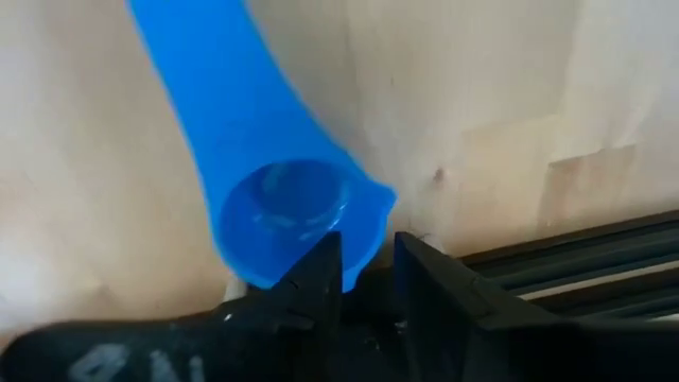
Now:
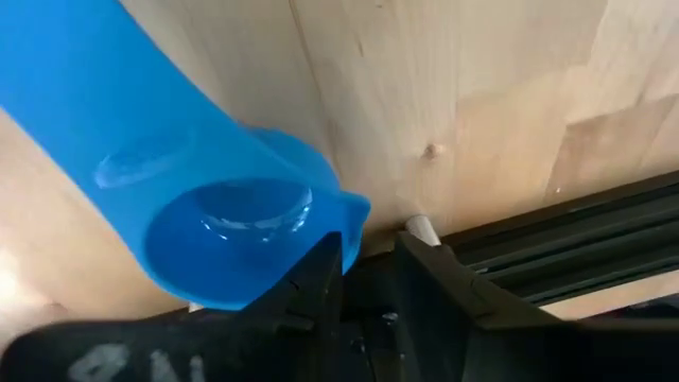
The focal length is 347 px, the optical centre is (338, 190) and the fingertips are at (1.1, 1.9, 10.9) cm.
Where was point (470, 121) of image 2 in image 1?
[472, 152]
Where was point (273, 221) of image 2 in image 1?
[313, 217]
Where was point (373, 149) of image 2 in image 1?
[395, 167]
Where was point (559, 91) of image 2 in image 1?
[543, 134]
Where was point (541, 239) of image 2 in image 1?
[535, 267]
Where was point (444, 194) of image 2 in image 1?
[450, 217]
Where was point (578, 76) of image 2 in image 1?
[557, 123]
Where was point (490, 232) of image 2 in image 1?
[491, 257]
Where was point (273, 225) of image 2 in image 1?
[313, 221]
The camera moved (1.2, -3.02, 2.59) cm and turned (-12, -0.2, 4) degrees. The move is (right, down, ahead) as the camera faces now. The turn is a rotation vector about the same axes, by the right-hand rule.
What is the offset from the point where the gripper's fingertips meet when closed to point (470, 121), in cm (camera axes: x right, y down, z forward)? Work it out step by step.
Match in image 1: (472, 152)
Lens distortion: small
With the camera's turn undone = (472, 152) rotated by (12, 0.2, -4) degrees = (474, 65)
Parallax in y = 65 − 121 = -56 px
Pixels from centre = 65 − 190 = -125 px
Depth = (focal length × move down − pixels from centre × move ahead) / parallax = (347 × (-3.02) − (-125) × 2.59) / (-56) = (-1047.94 − (-323.75)) / (-56) = -724.19 / (-56) = 12.9 cm
Right of the camera = (x − centre x) × depth / focal length = (470 − 338) × 12.9 / 347 = 4.9 cm
Down from the camera = (y − centre y) × depth / focal length = (121 − 190) × 12.9 / 347 = -2.6 cm
Offset = (right, down, depth) − fingertips = (4.9, -2.6, 12.9) − (1.1, 1.9, 10.9) = (3.8, -4.5, 2.0) cm
Would the fingertips close on that exact spot? no
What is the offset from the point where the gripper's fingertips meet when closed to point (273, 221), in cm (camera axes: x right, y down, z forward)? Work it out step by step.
Match in image 1: (313, 217)
Lens distortion: small
With the camera's turn undone = (313, 217) rotated by (12, 0.2, -4) degrees = (313, 146)
Parallax in y = 146 − 221 = -75 px
Pixels from centre = 146 − 190 = -44 px
Depth = (focal length × move down − pixels from centre × move ahead) / parallax = (347 × (-3.02) − (-44) × 2.59) / (-75) = (-1047.94 − (-113.96)) / (-75) = -933.98 / (-75) = 12.5 cm
Right of the camera = (x − centre x) × depth / focal length = (273 − 338) × 12.5 / 347 = -2.3 cm
Down from the camera = (y − centre y) × depth / focal length = (221 − 190) × 12.5 / 347 = 1.1 cm
Offset = (right, down, depth) − fingertips = (-2.3, 1.1, 12.5) − (1.1, 1.9, 10.9) = (-3.4, -0.8, 1.6) cm
Would the fingertips close on that exact spot? no
